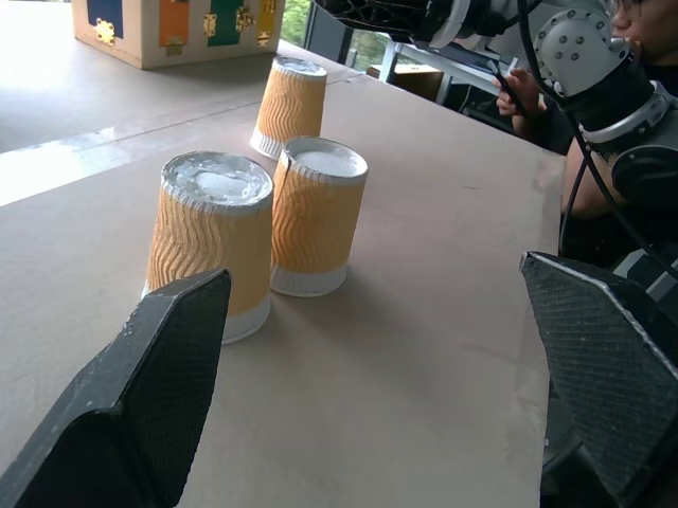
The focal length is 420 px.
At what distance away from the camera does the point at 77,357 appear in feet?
0.645

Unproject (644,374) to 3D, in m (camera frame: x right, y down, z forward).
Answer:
(0.045, 0.018, 0.061)

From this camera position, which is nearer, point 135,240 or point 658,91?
point 135,240

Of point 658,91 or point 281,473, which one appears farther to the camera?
point 658,91

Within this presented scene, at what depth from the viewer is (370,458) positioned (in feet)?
0.647

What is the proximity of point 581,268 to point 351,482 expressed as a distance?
0.493 ft

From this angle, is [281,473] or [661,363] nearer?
[661,363]

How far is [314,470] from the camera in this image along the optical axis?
18.6 centimetres

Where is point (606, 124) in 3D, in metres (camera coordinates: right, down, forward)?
(0.216, -0.107, 0.336)

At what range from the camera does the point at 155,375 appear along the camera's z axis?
0.209ft

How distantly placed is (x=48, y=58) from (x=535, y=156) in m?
0.657

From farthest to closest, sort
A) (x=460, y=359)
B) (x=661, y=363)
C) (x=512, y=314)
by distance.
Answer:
(x=512, y=314), (x=460, y=359), (x=661, y=363)

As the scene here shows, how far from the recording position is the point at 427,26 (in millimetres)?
275

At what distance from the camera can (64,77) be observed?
435 mm

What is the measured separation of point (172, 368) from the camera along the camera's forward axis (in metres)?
0.069

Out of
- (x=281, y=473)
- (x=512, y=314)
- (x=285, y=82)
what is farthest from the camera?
(x=285, y=82)

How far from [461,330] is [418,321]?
31 millimetres

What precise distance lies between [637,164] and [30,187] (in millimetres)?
458

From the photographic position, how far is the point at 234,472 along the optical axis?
175 mm

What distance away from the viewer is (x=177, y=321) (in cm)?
7.1

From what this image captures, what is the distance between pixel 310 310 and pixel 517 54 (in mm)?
254

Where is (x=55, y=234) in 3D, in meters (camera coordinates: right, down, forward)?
(-0.176, -0.013, 0.256)

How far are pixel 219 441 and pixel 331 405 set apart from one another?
0.057 m
